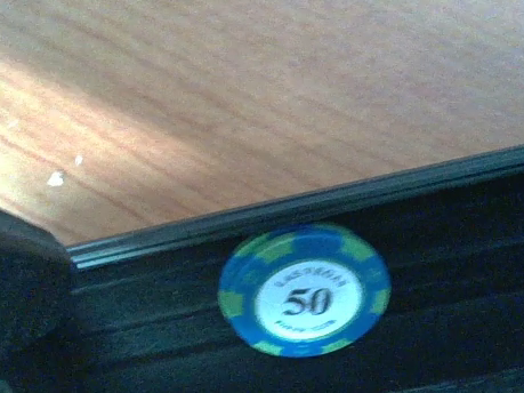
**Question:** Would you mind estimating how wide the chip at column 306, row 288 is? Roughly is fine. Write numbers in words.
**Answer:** Four centimetres

